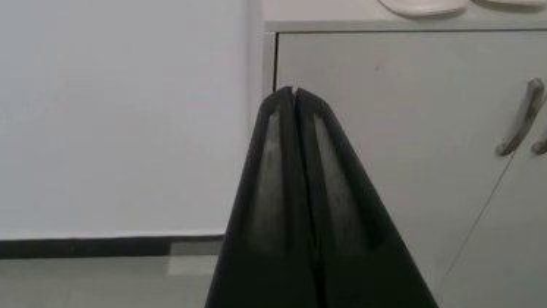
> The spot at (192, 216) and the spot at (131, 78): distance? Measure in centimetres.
32.5
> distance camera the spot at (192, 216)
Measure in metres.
0.882
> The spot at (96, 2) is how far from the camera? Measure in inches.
22.1
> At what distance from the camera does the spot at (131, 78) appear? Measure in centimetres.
64.4
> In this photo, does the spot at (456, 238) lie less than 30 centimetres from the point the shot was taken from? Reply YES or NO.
NO.
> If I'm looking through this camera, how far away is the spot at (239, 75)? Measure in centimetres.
65.5
